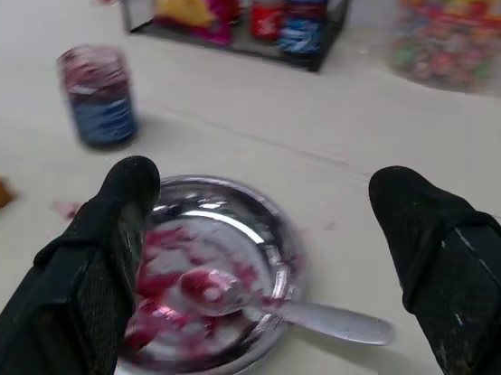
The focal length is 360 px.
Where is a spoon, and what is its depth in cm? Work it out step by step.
Position in the image: (213, 293)
Endpoints: (178, 286), (391, 325)
Size in pixels = sqrt((391 - 178)**2 + (325 - 286)**2) = 217 px
True size ~ 12.4 cm
Depth = focal length * true size / size in pixels = 360 * 12.4 / 217 = 20.6 cm
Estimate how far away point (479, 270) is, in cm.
6.0
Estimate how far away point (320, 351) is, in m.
0.195
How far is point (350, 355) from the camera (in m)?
0.192
